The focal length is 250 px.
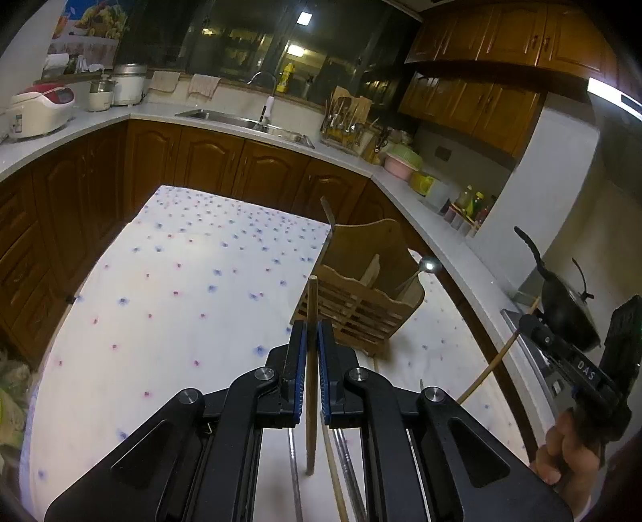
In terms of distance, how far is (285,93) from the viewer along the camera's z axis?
1.393 metres

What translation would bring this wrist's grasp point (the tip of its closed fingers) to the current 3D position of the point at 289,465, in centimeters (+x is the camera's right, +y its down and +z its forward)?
(-2.1, 17.6, 6.4)

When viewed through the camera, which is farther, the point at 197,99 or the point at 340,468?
the point at 197,99

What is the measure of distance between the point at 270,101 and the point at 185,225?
1.305 m

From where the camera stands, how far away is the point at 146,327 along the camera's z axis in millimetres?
253

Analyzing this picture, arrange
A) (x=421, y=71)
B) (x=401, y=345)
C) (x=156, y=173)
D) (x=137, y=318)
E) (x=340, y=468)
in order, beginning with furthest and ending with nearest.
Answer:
(x=421, y=71), (x=156, y=173), (x=401, y=345), (x=137, y=318), (x=340, y=468)

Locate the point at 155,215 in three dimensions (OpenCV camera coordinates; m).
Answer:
(-0.306, -0.096, 0.419)

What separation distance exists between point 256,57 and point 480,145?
1.618m

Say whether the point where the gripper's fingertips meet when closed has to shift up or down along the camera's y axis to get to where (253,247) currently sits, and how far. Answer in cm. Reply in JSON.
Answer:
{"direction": "up", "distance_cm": 6.5}

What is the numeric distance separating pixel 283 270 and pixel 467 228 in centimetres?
98.1

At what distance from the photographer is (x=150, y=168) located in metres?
1.102

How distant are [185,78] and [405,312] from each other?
6.195 ft

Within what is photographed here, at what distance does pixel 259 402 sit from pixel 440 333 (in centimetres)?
50.3

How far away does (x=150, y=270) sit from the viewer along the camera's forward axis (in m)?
0.320

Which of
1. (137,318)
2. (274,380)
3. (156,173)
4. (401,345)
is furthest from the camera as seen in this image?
(156,173)

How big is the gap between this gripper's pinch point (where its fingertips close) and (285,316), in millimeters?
240

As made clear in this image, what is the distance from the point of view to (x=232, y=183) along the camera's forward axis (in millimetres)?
1247

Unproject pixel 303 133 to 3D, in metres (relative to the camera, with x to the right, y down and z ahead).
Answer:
(-0.039, -0.910, 1.571)

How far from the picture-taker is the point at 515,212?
70.8cm

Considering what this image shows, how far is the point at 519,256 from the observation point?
674 millimetres

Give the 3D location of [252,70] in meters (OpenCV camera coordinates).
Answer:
(-0.406, -1.400, 1.361)

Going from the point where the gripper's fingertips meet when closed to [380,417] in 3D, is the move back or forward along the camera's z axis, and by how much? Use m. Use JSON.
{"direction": "back", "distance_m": 0.076}

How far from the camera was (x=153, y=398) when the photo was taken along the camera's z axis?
19.6cm

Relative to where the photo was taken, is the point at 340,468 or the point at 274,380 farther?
the point at 340,468

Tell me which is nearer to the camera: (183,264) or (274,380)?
(274,380)

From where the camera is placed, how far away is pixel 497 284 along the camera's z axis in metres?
0.728

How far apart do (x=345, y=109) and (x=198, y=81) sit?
1.031 meters
